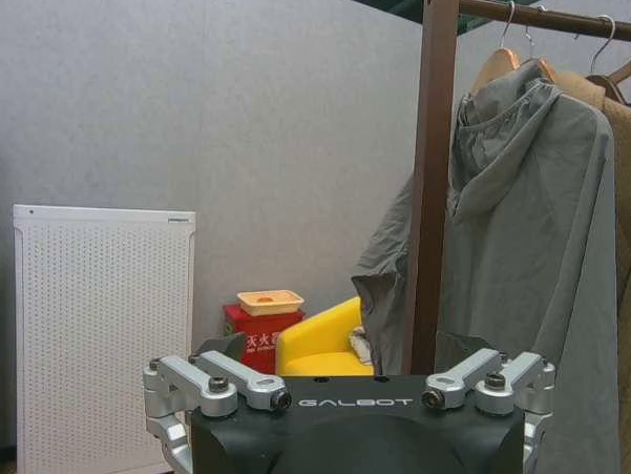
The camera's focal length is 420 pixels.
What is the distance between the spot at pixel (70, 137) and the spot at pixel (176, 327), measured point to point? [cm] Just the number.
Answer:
85
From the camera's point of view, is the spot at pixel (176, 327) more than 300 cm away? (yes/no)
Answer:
No.
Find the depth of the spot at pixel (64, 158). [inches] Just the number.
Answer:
63
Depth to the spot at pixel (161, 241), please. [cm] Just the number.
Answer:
145
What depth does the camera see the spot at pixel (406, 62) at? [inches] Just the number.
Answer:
91
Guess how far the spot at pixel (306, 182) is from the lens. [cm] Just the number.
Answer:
210
